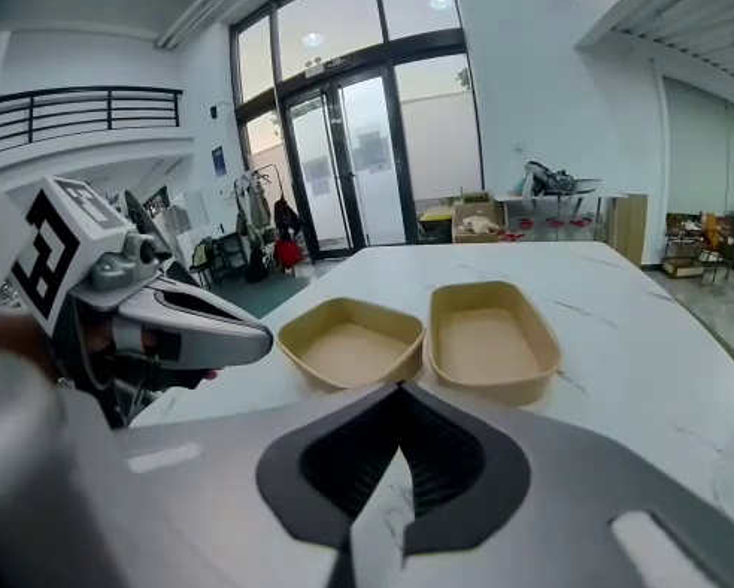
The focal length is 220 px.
(1) What depth would a depth sensor at the camera report for pixel (411, 257)?
A) 0.25 m
B) 0.55 m
Solution: B
(2) Compute the depth of pixel (469, 148) in camera coordinates.
A) 2.08 m
B) 4.42 m
Solution: A
(3) Checking: how far is pixel (585, 151) from my camera right now?
A) 2.74 m
B) 1.38 m
C) 5.45 m
Solution: B
(4) Pixel (346, 124) and pixel (488, 94): which is further from the camera?
A) pixel (488, 94)
B) pixel (346, 124)
Solution: B
(5) Camera-to-pixel (282, 124) range?
A) 2.64 m
B) 1.60 m
C) 4.38 m
D) 0.96 m
Solution: A
